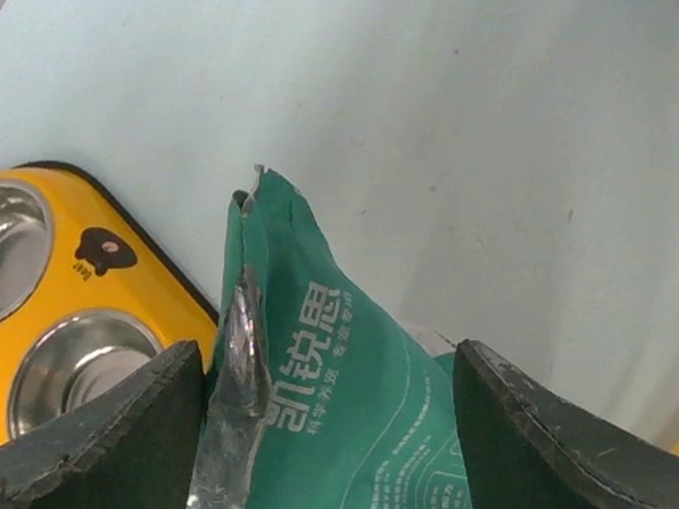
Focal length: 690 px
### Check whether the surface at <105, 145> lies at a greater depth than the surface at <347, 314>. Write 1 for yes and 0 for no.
1

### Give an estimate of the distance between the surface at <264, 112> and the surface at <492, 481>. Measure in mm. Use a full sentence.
The distance of the surface at <264, 112> from the surface at <492, 481> is about 528 mm.

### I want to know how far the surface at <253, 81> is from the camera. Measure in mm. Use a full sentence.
The surface at <253, 81> appears at a camera distance of 620 mm.

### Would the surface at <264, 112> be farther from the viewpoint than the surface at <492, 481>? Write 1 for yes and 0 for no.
1

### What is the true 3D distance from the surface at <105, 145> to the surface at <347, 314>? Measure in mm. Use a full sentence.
The estimated distance from the surface at <347, 314> to the surface at <105, 145> is 517 mm.

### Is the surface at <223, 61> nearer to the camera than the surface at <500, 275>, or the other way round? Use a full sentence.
Between the surface at <223, 61> and the surface at <500, 275>, the nearer to the camera turns out to be the surface at <500, 275>.

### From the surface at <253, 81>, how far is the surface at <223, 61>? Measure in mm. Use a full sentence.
The Euclidean distance from the surface at <253, 81> to the surface at <223, 61> measures 41 mm.

